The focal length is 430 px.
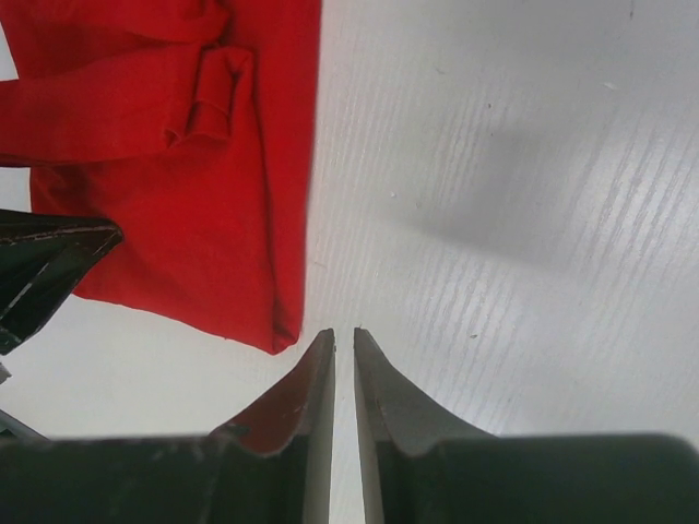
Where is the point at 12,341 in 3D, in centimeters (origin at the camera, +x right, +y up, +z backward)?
(-17.4, -3.4, -21.7)

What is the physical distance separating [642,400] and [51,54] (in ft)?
1.085

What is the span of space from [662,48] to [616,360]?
11.9 cm

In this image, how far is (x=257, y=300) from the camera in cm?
23.6

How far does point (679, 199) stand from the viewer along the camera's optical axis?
15.0 centimetres

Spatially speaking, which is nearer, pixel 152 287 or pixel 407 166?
pixel 407 166

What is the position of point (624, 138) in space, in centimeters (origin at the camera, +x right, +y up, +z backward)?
(10.0, 5.0, -15.0)

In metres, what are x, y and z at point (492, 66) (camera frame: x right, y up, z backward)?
(0.055, 0.079, -0.158)

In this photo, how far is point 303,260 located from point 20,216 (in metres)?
0.149

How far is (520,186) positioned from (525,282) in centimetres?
4.1

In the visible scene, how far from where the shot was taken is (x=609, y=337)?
175 millimetres

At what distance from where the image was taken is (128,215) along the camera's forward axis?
0.246 meters

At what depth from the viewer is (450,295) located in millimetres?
196

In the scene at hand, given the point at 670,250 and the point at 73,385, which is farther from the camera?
the point at 73,385

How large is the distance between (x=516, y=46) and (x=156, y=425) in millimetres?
359

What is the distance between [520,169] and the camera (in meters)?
0.167

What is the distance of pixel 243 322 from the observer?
249mm

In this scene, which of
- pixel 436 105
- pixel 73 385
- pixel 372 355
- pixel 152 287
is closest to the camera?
pixel 372 355

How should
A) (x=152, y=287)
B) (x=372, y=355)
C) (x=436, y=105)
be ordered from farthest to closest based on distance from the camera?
(x=152, y=287), (x=436, y=105), (x=372, y=355)

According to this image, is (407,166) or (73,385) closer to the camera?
(407,166)

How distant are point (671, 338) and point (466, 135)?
4.50 inches

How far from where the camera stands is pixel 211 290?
247mm

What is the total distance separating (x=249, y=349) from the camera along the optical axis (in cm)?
28.1
